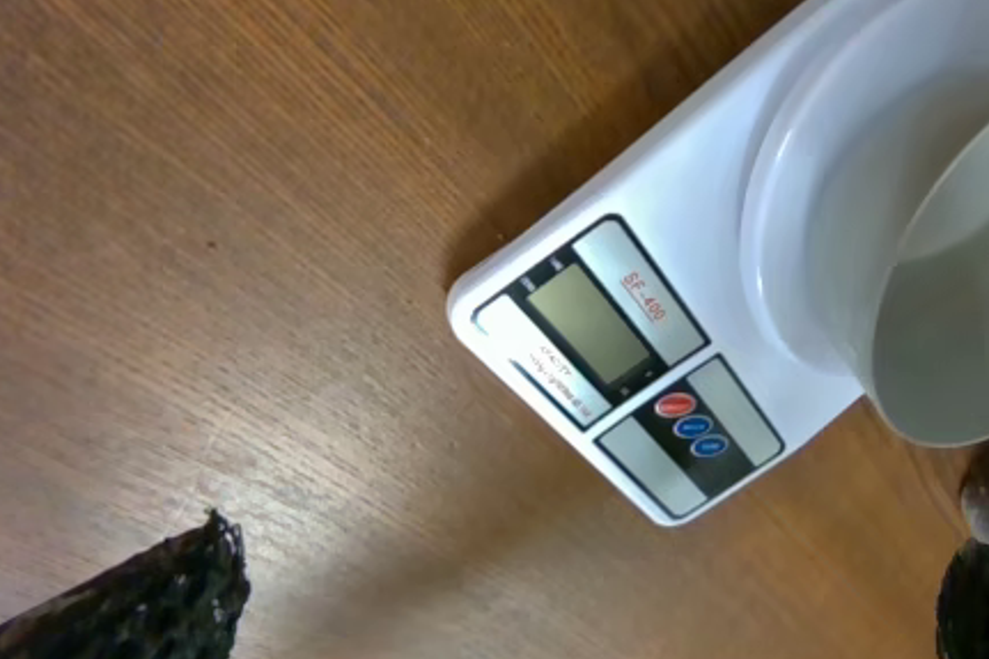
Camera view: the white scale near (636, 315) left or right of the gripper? Right.
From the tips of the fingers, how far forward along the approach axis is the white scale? 149 mm.
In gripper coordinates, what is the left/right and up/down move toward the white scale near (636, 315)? 11 mm to the right, 37 mm down.
